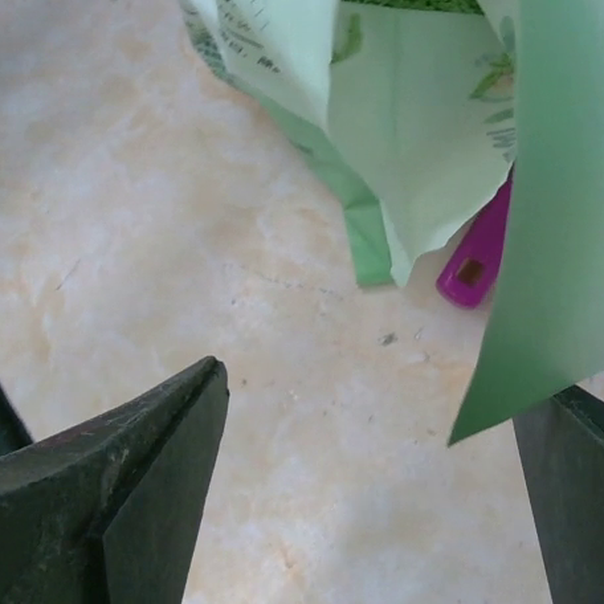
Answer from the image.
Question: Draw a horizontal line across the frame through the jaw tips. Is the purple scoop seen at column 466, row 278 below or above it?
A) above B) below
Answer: A)

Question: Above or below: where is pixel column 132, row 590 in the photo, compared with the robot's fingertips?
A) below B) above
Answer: A)

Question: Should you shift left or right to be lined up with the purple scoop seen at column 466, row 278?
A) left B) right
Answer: B)

